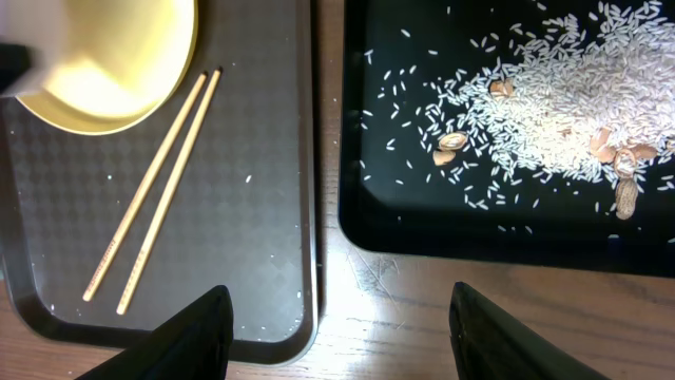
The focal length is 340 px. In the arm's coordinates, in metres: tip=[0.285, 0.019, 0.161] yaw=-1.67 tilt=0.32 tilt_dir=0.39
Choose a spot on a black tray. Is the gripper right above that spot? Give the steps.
Black tray: at (413, 220)
Going straight down, the gripper lands at: (369, 201)
Offset right in the image ≈ 0.034 m
Offset up in the image ≈ -0.014 m
Image right, in the arm's axes = (cos(yaw), sin(yaw)) = (cos(-1.67), sin(-1.67)) = (-0.099, -0.995)
Image up, in the arm's axes = (-sin(yaw), cos(yaw)) = (0.995, -0.099)
Move = offset right * image right + offset up * image up = 0.034 * (-0.099, -0.995) + (-0.014) * (0.995, -0.099) = (-0.017, -0.032) m
Target = tip + move = (0.285, 0.019) + (-0.017, -0.032) = (0.268, -0.013) m
Distance to move = sqrt((-0.017)^2 + (-0.032)^2) = 0.036 m
Lined up (within 0.02 m)? 0.036 >= 0.02, so no
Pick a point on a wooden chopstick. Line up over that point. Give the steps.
Wooden chopstick: at (160, 156)
Going straight down, the gripper lands at: (369, 201)
Offset right in the image ≈ -0.174 m
Offset up in the image ≈ 0.031 m
Image right, in the arm's axes = (cos(yaw), sin(yaw)) = (cos(-1.67), sin(-1.67)) = (-0.099, -0.995)
Image up, in the arm's axes = (-sin(yaw), cos(yaw)) = (0.995, -0.099)
Move = offset right * image right + offset up * image up = -0.174 * (-0.099, -0.995) + 0.031 * (0.995, -0.099) = (0.048, 0.170) m
Target = tip + move = (0.285, 0.019) + (0.048, 0.170) = (0.333, 0.189) m
Distance to move = sqrt(0.048^2 + 0.170^2) = 0.177 m
Lined up before the move (within 0.02 m)? 0.177 >= 0.02, so no
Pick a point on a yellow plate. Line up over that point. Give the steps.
Yellow plate: at (118, 74)
Going straight down, the gripper lands at: (369, 201)
Offset right in the image ≈ -0.204 m
Offset up in the image ≈ 0.097 m
Image right, in the arm's axes = (cos(yaw), sin(yaw)) = (cos(-1.67), sin(-1.67)) = (-0.099, -0.995)
Image up, in the arm's axes = (-sin(yaw), cos(yaw)) = (0.995, -0.099)
Move = offset right * image right + offset up * image up = -0.204 * (-0.099, -0.995) + 0.097 * (0.995, -0.099) = (0.117, 0.193) m
Target = tip + move = (0.285, 0.019) + (0.117, 0.193) = (0.402, 0.212) m
Distance to move = sqrt(0.117^2 + 0.193^2) = 0.226 m
Lined up before the move (within 0.02 m)? 0.226 >= 0.02, so no
